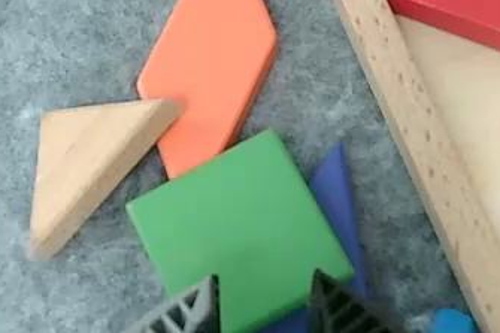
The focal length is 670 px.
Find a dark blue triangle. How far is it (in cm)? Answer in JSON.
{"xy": [333, 206], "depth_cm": 14.7}
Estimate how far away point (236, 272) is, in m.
0.135
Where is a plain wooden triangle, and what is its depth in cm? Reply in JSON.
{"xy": [84, 163], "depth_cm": 15.3}
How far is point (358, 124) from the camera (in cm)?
15.9
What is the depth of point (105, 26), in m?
0.168
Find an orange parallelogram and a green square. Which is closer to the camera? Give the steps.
Orange parallelogram: at (211, 47), depth ≈ 15.7 cm
Green square: at (236, 229), depth ≈ 13.7 cm
Comparison: 13.7 < 15.7
Answer: green square
